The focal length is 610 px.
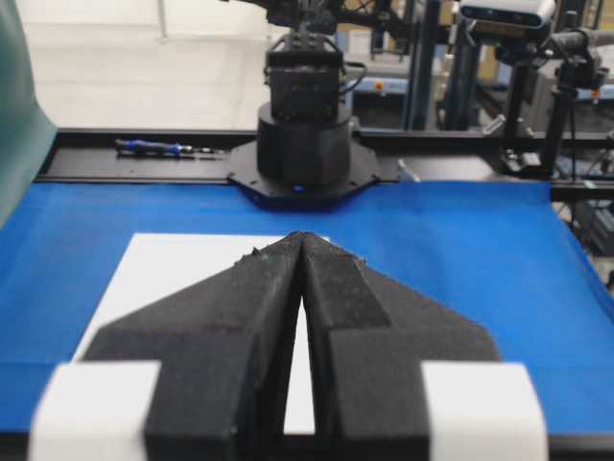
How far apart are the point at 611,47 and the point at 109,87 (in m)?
2.846

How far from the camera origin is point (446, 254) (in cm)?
14.3

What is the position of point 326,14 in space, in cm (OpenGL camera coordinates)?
(3.4, 24.5, -70.3)

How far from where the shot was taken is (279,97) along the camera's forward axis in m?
0.736

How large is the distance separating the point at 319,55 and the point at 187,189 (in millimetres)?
243

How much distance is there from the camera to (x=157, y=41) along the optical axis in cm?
401.6

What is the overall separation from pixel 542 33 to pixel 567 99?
0.904ft

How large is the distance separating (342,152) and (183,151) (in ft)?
0.862

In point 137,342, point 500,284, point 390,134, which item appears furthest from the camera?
point 390,134

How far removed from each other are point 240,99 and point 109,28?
5.713 feet

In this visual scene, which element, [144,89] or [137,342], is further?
[144,89]

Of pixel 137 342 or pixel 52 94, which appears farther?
pixel 52 94

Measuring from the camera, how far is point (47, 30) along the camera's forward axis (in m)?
4.244

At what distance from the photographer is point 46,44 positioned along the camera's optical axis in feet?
12.903

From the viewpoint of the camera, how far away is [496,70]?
296.7cm

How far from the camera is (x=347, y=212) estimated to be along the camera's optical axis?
0.744 metres

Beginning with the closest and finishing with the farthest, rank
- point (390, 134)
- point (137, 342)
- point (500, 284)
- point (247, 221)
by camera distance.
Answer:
point (137, 342) → point (500, 284) → point (247, 221) → point (390, 134)

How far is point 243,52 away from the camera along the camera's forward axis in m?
3.843

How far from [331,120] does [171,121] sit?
2.220m

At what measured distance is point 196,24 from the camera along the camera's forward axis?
401.7cm

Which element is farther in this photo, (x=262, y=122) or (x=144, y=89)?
(x=144, y=89)

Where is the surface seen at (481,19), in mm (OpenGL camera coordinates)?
(172, 194, -569)

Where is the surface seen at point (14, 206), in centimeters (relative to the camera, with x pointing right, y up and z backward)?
(-34.0, 2.6, -73.4)
